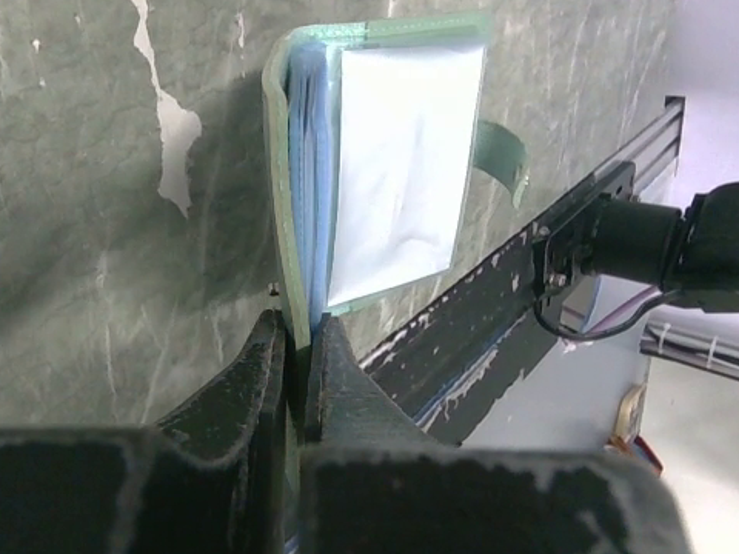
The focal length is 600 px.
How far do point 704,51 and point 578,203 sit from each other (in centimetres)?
32.5

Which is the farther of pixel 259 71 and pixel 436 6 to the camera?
pixel 436 6

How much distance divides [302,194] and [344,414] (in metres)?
0.080

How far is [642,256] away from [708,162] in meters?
0.323

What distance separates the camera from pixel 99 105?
160 millimetres

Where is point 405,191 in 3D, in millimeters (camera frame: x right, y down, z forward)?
(12, -30, 212)

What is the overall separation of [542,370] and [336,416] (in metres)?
0.439

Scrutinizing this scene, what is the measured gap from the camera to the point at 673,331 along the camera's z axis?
0.787 metres

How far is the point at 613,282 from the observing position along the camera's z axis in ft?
1.989

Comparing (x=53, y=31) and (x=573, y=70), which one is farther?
(x=573, y=70)

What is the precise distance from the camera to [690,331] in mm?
779

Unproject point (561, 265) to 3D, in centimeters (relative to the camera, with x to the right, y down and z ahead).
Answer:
(14.2, -0.9, 45.8)

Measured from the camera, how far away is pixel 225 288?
21.3cm

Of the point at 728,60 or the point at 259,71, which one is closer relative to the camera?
the point at 259,71

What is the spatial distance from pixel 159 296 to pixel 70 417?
0.045m

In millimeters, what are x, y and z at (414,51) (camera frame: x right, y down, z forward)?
(14, -71, 187)

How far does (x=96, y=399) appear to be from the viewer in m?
0.181

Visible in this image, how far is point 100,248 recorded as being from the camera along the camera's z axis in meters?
0.170

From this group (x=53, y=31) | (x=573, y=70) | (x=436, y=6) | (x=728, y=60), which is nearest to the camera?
(x=53, y=31)

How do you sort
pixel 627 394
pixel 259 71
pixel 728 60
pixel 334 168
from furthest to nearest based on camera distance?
pixel 627 394 → pixel 728 60 → pixel 259 71 → pixel 334 168

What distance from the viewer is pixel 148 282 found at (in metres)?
0.186

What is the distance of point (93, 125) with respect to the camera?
16.0cm

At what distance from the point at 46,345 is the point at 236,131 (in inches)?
3.54
